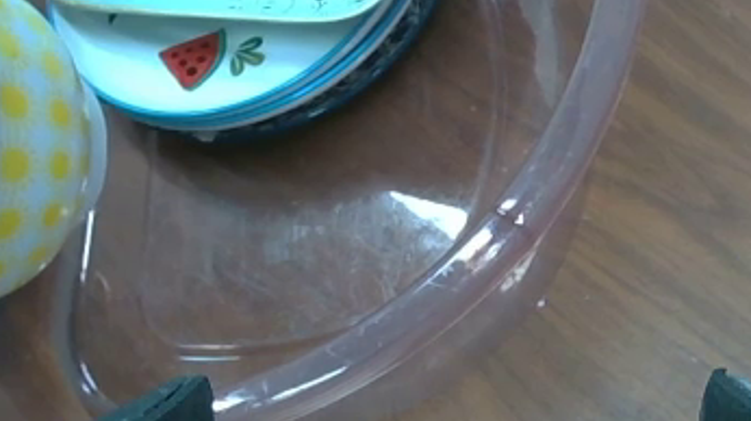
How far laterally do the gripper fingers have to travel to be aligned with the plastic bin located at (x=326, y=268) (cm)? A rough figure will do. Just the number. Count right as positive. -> -6
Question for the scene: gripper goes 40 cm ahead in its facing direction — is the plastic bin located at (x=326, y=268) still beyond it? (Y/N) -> N
